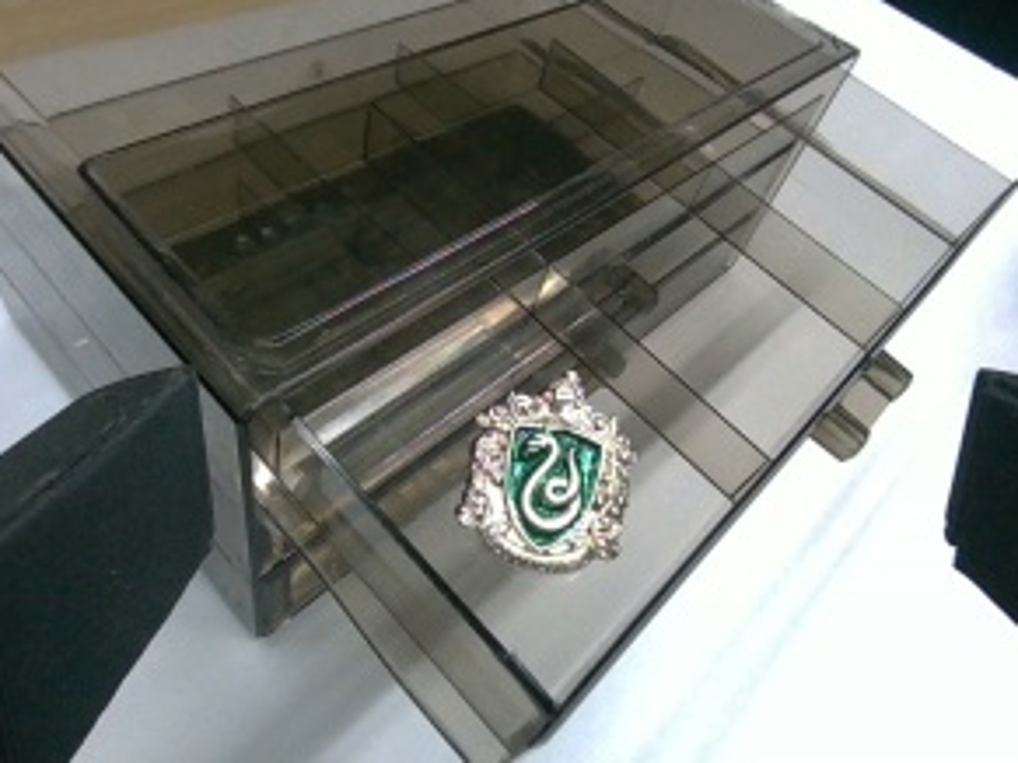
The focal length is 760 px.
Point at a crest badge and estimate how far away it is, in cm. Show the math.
Pixel: (543, 502)
Edge pixels: (475, 458), (626, 483)
Apparent size = sqrt((626 - 475)**2 + (483 - 458)**2) = 153 px
Real size ~ 3.1 cm
Distance from the camera = focal length * real size / apparent size = 760 * 3.1 / 153 = 15.4 cm
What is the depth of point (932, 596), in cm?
25.2
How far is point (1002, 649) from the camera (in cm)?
24.5
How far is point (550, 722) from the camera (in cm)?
10.8
